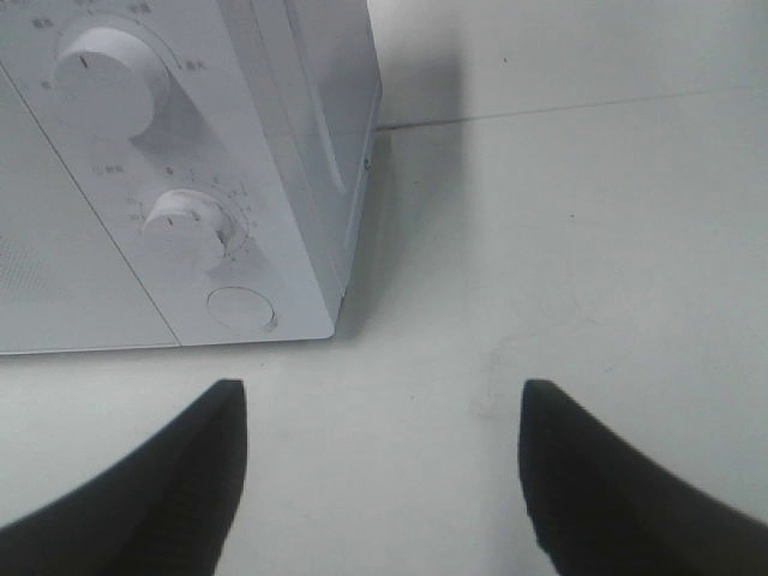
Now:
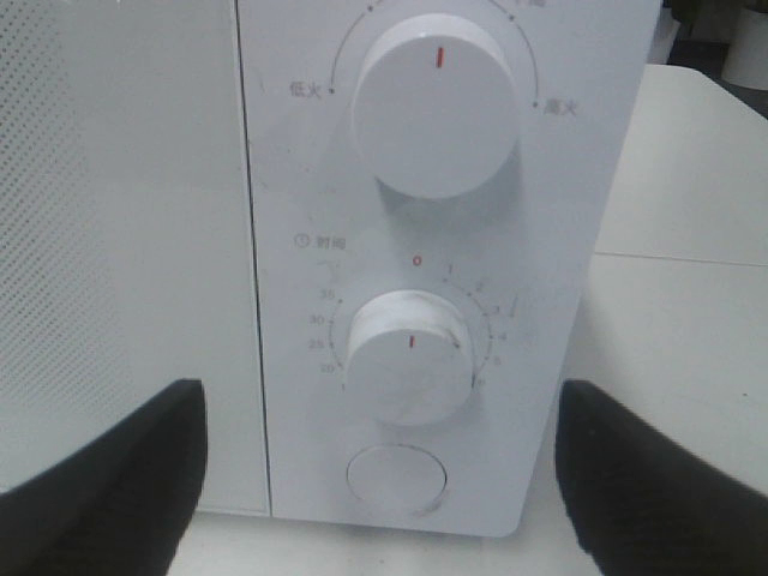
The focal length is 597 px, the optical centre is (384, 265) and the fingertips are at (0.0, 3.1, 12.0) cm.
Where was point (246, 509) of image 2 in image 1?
[162, 343]
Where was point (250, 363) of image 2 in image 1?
[112, 250]
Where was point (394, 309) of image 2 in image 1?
[162, 203]
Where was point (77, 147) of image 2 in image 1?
out of view
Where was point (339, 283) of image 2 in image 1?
[133, 193]
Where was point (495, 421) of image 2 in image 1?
[276, 263]
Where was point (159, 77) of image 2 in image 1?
out of view
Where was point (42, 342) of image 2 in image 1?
out of view
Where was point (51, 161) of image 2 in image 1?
out of view
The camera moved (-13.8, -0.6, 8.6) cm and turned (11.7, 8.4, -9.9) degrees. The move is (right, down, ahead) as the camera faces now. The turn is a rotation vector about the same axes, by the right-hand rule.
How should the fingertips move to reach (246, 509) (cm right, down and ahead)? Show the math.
In image 1: (162, 343)
Lens distortion: small
Without the rotation = (162, 343) rotated by (-11.7, -8.4, 9.9) degrees = (20, 429)
Shift in x = 20 - 246 = -226 px
Pixels from centre = 20 - 384 = -364 px
Depth = (focal length * move right - pixels from centre * move ahead) / shift = (597 * (-13.8) - (-364) * 8.6) / (-226) = (-8238.6 - (-3130.4)) / (-226) = -5108.2 / (-226) = 22.6 cm
Right of the camera = (x - centre x) * depth / focal length = (246 - 384) * 22.6 / 597 = -5.2 cm
Down from the camera = (y - centre y) * depth / focal length = (509 - 265) * 22.6 / 597 = 9.2 cm
From the fingertips = (right, down, depth) - fingertips = (-5.2, 9.2, 22.6) - (0.0, 3.1, 12.0) = (-5.2, 6.1, 10.6) cm
Between the fingers? no
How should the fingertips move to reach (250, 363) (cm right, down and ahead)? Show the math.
In image 1: (112, 250)
Lens distortion: small
Without the rotation = (112, 250) rotated by (-11.7, -8.4, 9.9) degrees = (-8, 317)
Shift in x = -8 - 250 = -258 px
Pixels from centre = -8 - 384 = -392 px
Depth = (focal length * move right - pixels from centre * move ahead) / shift = (597 * (-13.8) - (-392) * 8.6) / (-258) = (-8238.6 - (-3371.2)) / (-258) = -4867.4 / (-258) = 18.9 cm
Right of the camera = (x - centre x) * depth / focal length = (250 - 384) * 18.9 / 597 = -4.2 cm
Down from the camera = (y - centre y) * depth / focal length = (363 - 265) * 18.9 / 597 = 3.1 cm
From the fingertips = (right, down, depth) - fingertips = (-4.2, 3.1, 18.9) - (0.0, 3.1, 12.0) = (-4.2, 0.0, 6.9) cm
Between the fingers? no
